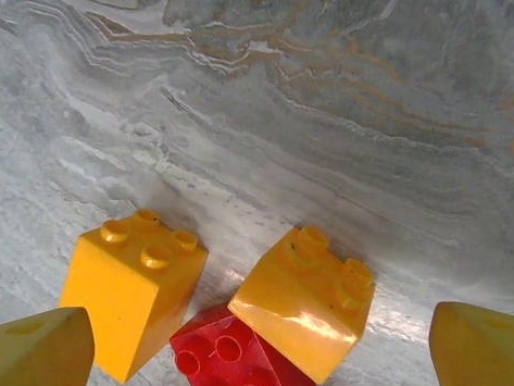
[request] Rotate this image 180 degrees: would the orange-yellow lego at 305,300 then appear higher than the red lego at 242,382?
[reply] no
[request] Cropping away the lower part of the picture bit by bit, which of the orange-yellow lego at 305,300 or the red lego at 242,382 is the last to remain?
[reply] the orange-yellow lego
